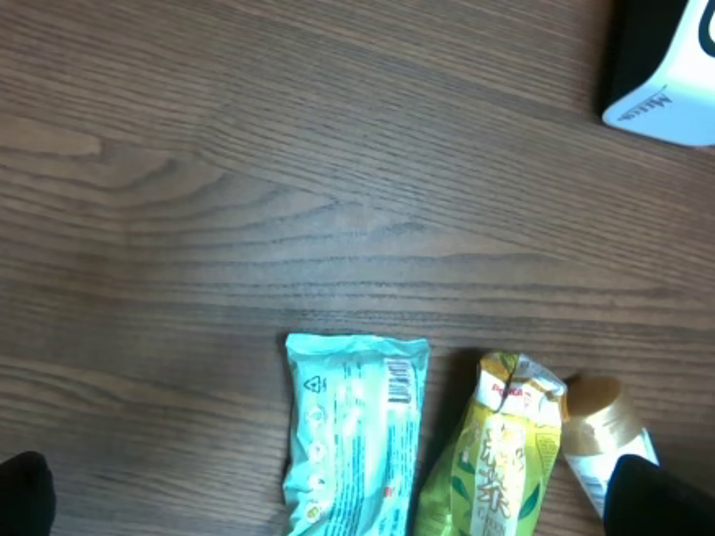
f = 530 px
How far is the barcode @ (397, 366) in front of your fingers, counting only the gripper's forward direction? Answer: Roughly 17.8cm.
How far sideways must you move the gripper to be aligned with the barcode @ (397, 366)? Answer: 4.2cm right.
if the hand moves 30cm straight ahead, does it still fall short of the packet @ (358, 373) Answer: Nope.
